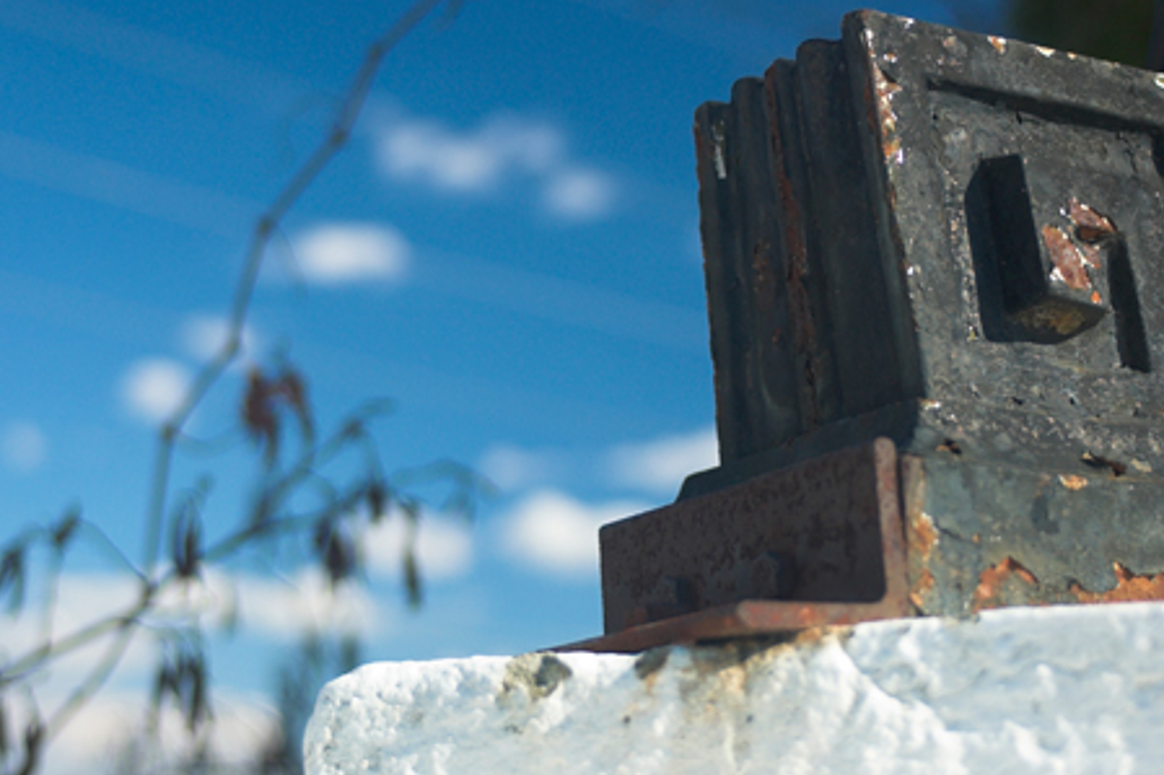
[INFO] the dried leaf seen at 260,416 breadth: 1.4 cm
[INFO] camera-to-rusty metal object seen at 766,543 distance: 47.1 cm
